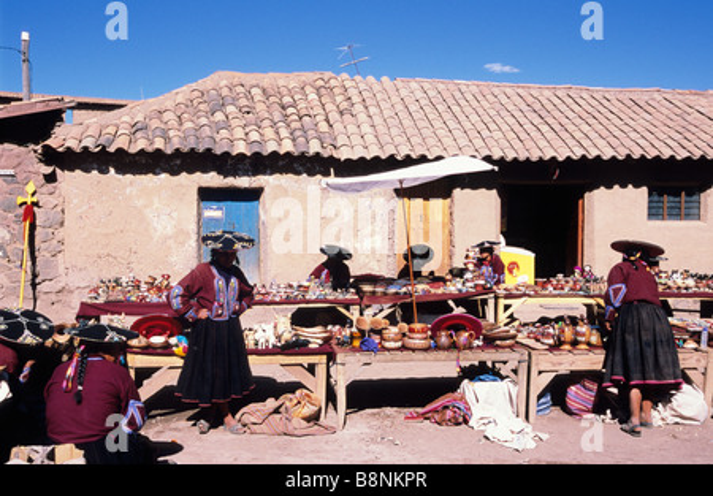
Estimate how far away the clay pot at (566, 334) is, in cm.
659.4
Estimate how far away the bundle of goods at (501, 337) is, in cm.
651.6
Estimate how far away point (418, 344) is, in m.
6.254
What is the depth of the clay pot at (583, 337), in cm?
660.2
